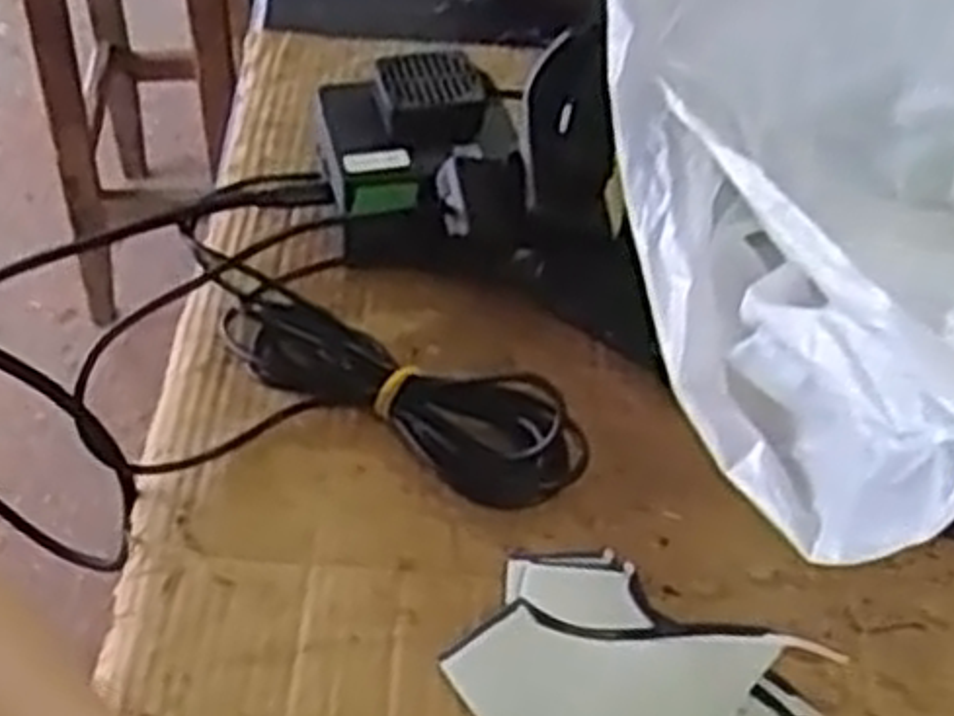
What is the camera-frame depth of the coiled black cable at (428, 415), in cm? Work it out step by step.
Edge pixels: (224, 328), (589, 459)
Physical size across the line of sight ≈ 14.3 cm
Size in pixels = √((589 - 224)² + (459 - 328)²) = 388 px
Focal length ≈ 1330 px
Distance = focal length × physical size / size in pixels = 1330 × 14.3 / 388 = 49.0 cm
